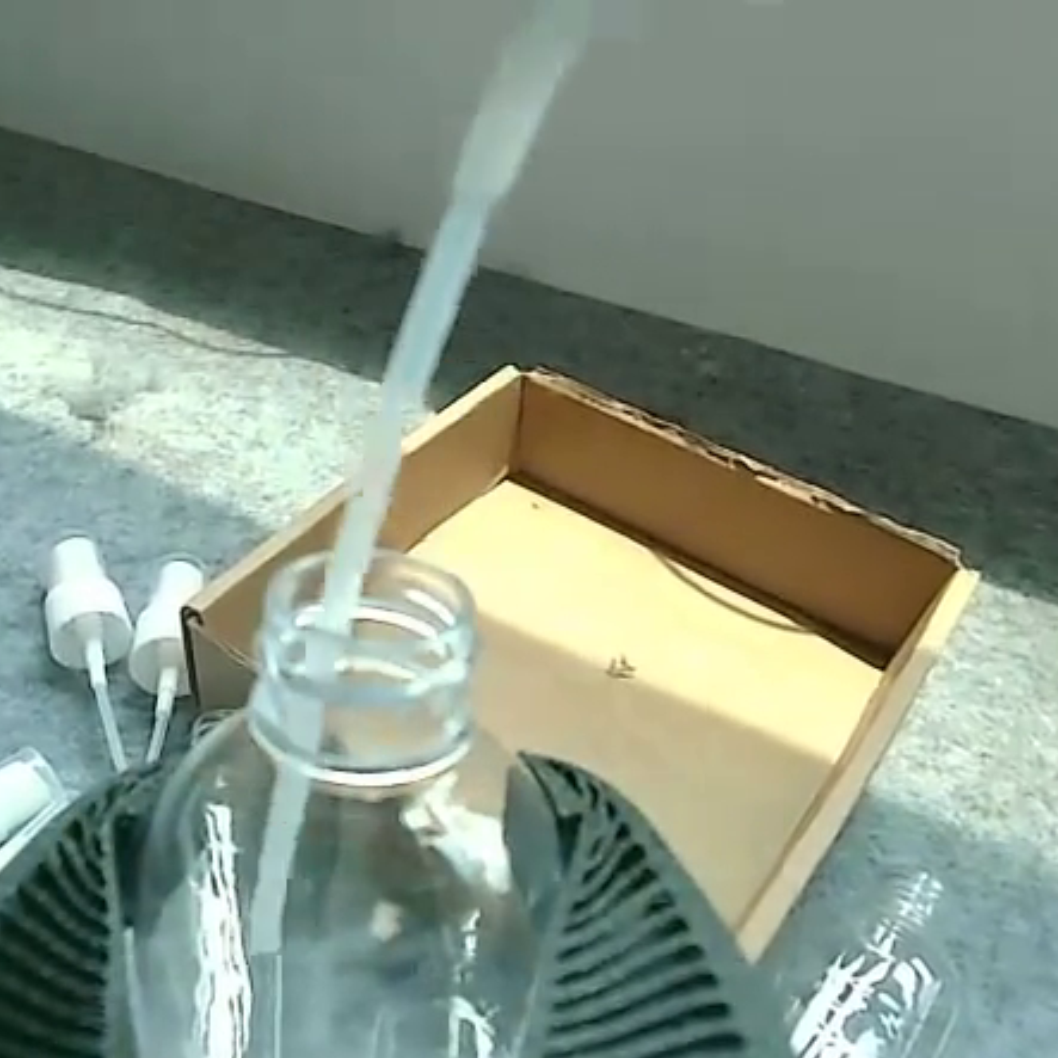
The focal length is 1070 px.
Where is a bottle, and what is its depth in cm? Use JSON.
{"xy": [371, 1032], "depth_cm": 10.2}
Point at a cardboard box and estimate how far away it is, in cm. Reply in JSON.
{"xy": [710, 634], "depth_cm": 32.8}
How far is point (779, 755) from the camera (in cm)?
29.5
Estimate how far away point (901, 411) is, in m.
0.419
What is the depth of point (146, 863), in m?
0.107
